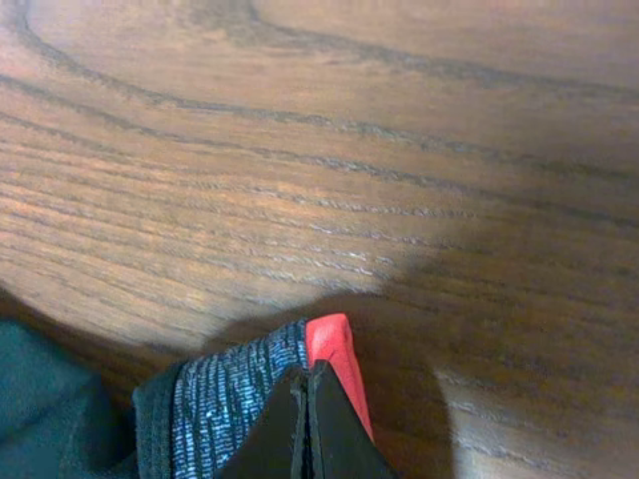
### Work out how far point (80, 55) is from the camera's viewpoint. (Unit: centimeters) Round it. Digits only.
16

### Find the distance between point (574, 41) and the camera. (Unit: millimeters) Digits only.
107

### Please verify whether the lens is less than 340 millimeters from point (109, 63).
Yes.

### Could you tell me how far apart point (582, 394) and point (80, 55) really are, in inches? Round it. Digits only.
8

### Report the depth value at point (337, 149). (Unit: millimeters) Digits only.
126

